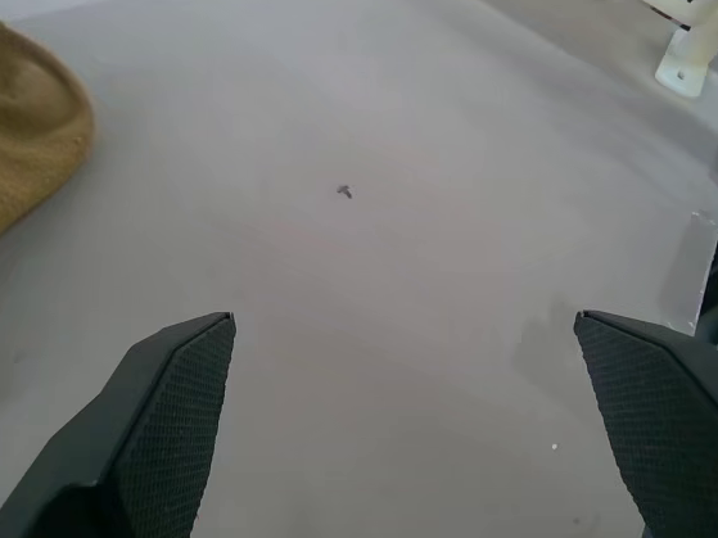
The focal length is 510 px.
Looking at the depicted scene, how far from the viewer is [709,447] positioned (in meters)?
0.064

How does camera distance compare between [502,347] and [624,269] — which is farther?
[624,269]

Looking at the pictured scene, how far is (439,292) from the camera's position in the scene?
21.3 centimetres

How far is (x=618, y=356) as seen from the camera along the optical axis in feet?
0.281

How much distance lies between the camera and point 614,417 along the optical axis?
90 millimetres

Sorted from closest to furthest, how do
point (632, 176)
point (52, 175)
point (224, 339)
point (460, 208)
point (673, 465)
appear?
point (673, 465) < point (224, 339) < point (52, 175) < point (460, 208) < point (632, 176)

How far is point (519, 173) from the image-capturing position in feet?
0.944

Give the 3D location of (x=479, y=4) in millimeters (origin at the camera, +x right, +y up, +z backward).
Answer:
(103, 226, -433)

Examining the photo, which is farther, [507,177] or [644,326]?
[507,177]

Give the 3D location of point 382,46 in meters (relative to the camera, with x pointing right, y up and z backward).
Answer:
(0.015, 0.144, -0.331)

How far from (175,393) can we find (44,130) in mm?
168

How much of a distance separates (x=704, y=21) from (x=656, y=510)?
506mm

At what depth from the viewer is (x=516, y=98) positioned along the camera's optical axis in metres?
0.345

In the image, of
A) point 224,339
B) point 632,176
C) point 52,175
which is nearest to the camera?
point 224,339

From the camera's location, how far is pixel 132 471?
0.195ft

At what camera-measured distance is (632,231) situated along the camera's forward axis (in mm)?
290

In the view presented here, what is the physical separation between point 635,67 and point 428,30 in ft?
0.719

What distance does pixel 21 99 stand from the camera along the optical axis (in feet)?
0.630

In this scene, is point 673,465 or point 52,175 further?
point 52,175

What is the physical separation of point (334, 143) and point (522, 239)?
10.5cm

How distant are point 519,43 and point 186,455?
0.423 meters

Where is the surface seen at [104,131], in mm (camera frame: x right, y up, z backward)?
(-107, 58, -212)

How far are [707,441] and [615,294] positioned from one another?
0.202 metres
